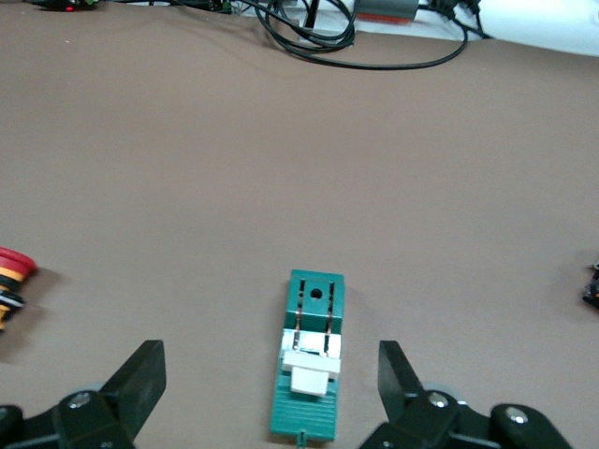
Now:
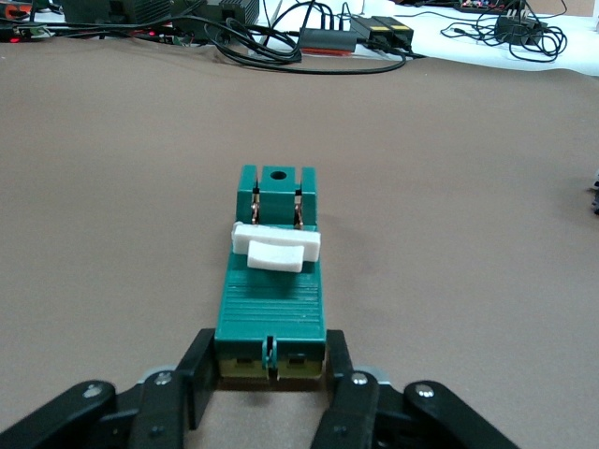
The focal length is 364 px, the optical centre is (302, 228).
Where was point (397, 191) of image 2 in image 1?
[415, 259]
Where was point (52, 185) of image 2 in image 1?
[142, 238]
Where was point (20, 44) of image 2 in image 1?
[76, 14]
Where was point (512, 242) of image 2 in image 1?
[496, 328]
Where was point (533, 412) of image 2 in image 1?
out of view
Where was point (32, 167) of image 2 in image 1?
[123, 214]
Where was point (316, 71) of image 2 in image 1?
[367, 66]
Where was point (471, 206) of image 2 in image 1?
[475, 282]
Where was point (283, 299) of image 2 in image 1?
[312, 402]
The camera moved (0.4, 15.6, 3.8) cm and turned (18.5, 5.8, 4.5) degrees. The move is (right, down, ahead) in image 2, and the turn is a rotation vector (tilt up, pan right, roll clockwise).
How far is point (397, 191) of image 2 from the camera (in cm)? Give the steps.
Same point in image 1: (415, 259)
Lens distortion: small
With the camera's turn undone = (415, 259) rotated by (-18.5, -5.8, -4.5) degrees = (390, 374)
Parallax in y = 374 - 191 = 183 px
Pixels from centre = 374 - 228 = 146 px
Depth = (focal length · move down - pixels from centre · move ahead) / parallax = (364 · 15.6 - 146 · 3.8) / 183 = (5678.4 - 554.8) / 183 = 5123.6 / 183 = 28.0 cm
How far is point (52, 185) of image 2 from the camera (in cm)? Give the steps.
Same point in image 1: (142, 238)
Lens distortion: small
With the camera's turn undone = (142, 238) rotated by (-18.5, -5.8, -4.5) degrees = (88, 381)
Parallax in y = 381 - 185 = 196 px
Pixels from centre = 381 - 228 = 153 px
Depth = (focal length · move down - pixels from centre · move ahead) / parallax = (364 · 15.6 - 153 · 3.8) / 196 = (5678.4 - 581.4) / 196 = 5097 / 196 = 26.0 cm
